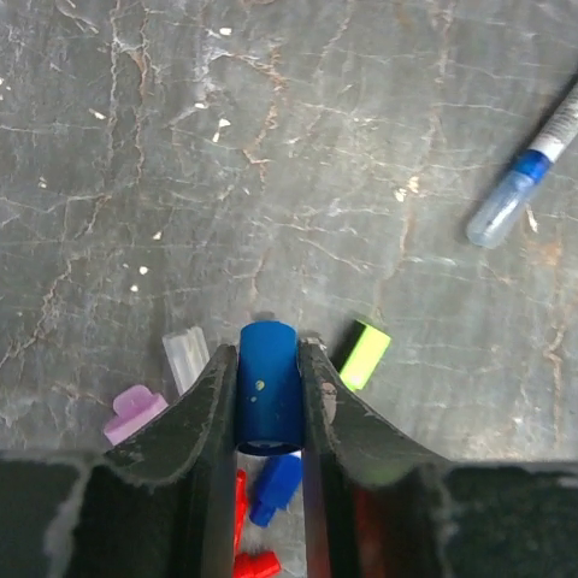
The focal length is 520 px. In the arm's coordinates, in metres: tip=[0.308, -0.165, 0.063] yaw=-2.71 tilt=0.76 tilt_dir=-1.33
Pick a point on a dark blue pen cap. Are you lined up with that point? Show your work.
Dark blue pen cap: pixel (269, 383)
Spot straight below the gripper: (271, 355)
Error right in the image: about -0.005 m
Error up in the image: about 0.001 m
Image right, in the arm's axes = (cos(yaw), sin(yaw)) = (cos(-2.71), sin(-2.71)) = (-0.908, -0.418)
Image up, in the arm's axes = (-sin(yaw), cos(yaw)) = (0.418, -0.908)
Move = error right * image right + error up * image up = -0.005 * (-0.908, -0.418) + 0.001 * (0.418, -0.908) = (0.005, 0.001) m
New position = tip + move = (0.308, -0.165) + (0.005, 0.001) = (0.313, -0.164) m
Length of the move = sqrt(0.005^2 + 0.001^2) = 0.005 m
Lined up (within 0.02 m)? 0.005 < 0.02, so yes
